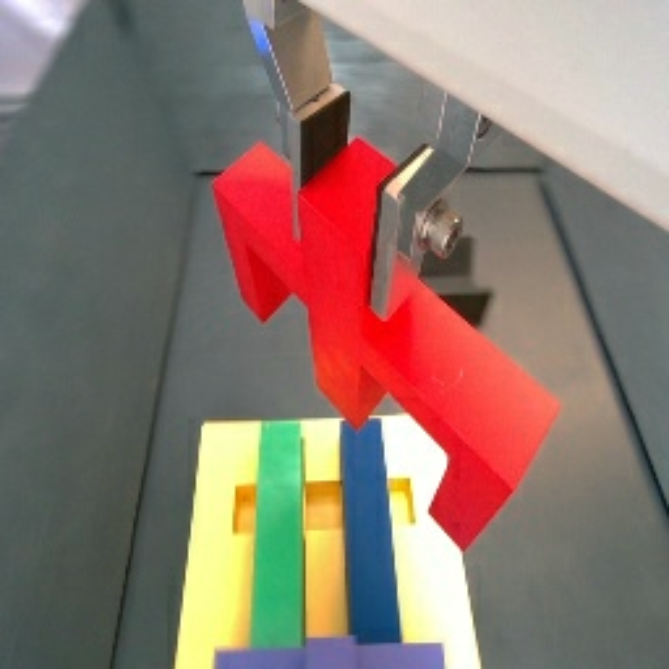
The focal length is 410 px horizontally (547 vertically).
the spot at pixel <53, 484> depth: 353 mm.
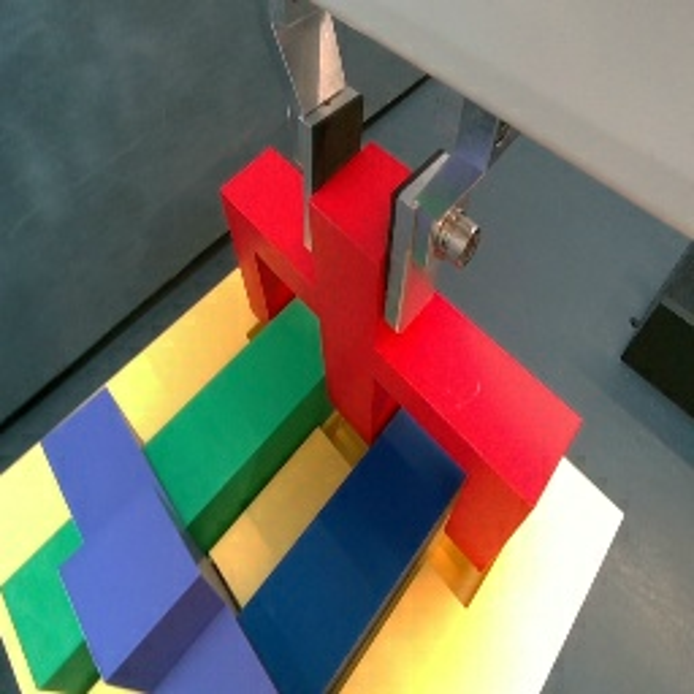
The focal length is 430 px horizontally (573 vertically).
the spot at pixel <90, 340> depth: 303 mm.
